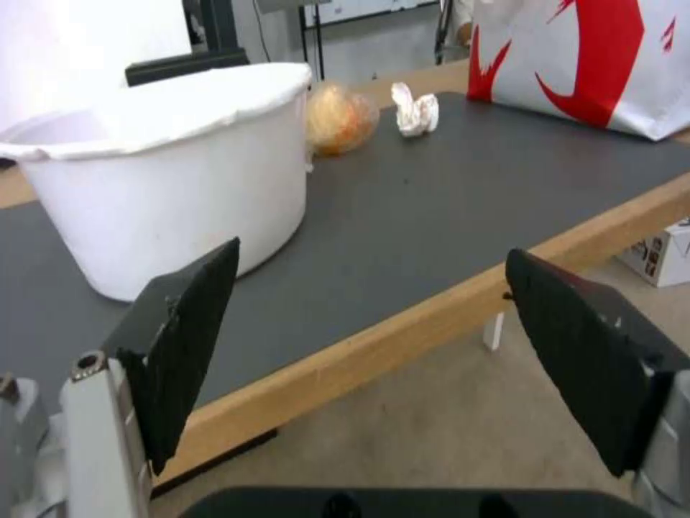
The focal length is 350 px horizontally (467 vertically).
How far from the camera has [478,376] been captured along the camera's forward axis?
44.23 inches

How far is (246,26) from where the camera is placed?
2704 millimetres

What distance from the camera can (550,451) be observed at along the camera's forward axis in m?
0.908

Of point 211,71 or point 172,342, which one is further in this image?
point 211,71

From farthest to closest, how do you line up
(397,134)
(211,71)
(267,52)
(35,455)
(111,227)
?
(267,52) → (397,134) → (211,71) → (111,227) → (35,455)

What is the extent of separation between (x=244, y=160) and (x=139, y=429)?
5.84 inches

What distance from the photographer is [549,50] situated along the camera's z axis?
1.350 ft

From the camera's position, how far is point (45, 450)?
6.8 cm

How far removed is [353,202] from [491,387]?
0.948 metres

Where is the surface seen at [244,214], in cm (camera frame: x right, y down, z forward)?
(-6.2, -2.1, 21.7)

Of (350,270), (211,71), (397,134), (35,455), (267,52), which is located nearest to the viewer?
(35,455)

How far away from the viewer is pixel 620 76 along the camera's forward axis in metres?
0.354

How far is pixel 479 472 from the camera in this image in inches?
35.04

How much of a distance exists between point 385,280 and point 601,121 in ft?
1.088

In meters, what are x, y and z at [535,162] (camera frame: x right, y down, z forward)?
(0.188, -0.072, 0.343)

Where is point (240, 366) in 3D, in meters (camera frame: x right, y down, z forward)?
(-0.053, 0.041, 0.179)

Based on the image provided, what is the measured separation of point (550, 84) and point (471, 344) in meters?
0.922

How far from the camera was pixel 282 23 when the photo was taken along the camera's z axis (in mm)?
2814

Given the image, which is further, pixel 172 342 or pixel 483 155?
pixel 483 155

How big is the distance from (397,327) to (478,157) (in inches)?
9.45

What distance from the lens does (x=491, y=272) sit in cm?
22.0

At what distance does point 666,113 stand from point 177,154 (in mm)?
432
